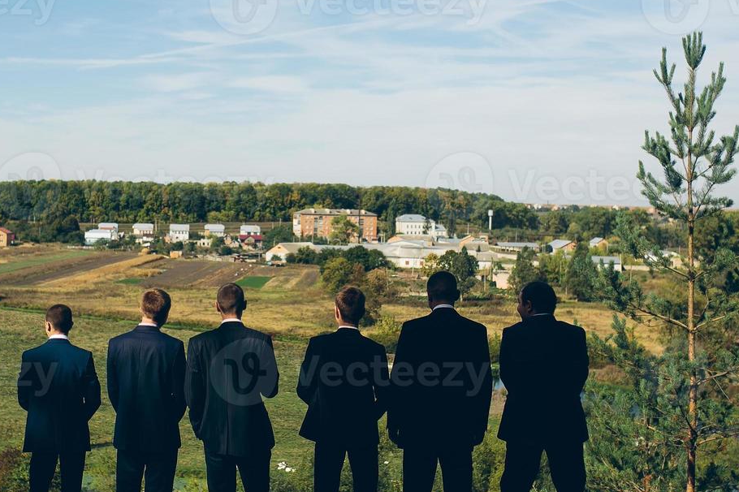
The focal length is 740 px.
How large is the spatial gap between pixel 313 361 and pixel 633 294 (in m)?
6.75

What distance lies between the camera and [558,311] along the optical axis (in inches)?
1265

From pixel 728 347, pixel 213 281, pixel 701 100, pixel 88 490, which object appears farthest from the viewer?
pixel 213 281

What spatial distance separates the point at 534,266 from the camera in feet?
144

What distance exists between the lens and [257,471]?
15.0 ft

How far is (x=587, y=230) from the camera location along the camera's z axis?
73.7 metres

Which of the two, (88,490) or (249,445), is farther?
(88,490)

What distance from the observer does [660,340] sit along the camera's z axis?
11441mm

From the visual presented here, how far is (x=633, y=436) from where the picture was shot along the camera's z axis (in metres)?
10.1

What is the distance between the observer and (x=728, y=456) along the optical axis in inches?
598

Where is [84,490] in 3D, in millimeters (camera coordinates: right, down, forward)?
(-7472, 6424, 19210)

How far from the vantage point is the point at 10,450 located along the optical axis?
23.2m

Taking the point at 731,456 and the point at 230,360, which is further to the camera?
the point at 731,456

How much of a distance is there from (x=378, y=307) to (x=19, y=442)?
47.9 ft

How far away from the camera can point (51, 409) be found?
15.7ft

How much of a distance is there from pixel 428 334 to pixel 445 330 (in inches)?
4.2

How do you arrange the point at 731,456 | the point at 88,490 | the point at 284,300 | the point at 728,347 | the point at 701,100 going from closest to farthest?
the point at 701,100, the point at 728,347, the point at 731,456, the point at 88,490, the point at 284,300

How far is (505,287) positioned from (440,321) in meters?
33.6

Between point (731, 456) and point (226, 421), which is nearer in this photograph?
point (226, 421)

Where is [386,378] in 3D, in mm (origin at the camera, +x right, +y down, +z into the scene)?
(93, 807, 4611)

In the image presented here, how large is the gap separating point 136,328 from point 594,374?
22.8 m

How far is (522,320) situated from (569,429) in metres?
0.69

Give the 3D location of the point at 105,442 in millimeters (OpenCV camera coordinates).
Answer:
(-9360, 6992, 25986)
